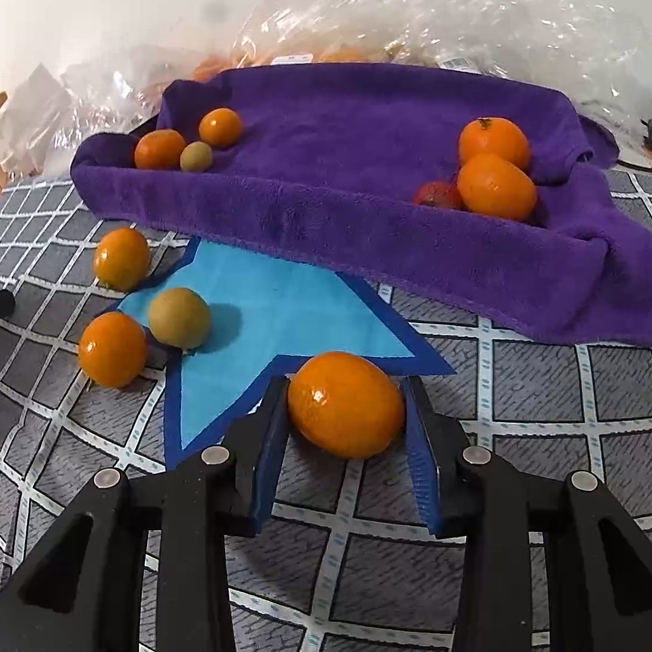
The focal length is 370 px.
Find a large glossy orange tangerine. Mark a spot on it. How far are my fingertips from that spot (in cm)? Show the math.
Where the fingertips would meet: at (349, 394), depth ≈ 12.9 cm
Large glossy orange tangerine: at (345, 404), depth ≈ 10.0 cm
Forward = object depth − fingertip depth = 10.0 − 12.9 = -2.9 cm
Right of the fingertips ≈ -0.1 cm
Down from the fingertips ≈ -0.5 cm
Straight-line distance = √(forward² + right² + down²) = √((-2.9)² + (-0.1)² + (-0.5)²) = 2.9 cm
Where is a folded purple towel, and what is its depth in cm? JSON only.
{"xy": [338, 221], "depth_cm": 14.8}
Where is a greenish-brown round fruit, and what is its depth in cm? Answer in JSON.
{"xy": [178, 316], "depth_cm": 13.4}
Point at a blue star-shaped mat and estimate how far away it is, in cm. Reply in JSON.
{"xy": [274, 315], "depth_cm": 15.4}
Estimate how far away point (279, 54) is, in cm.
34.0
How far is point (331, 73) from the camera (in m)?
0.291
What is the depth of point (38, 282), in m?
0.187
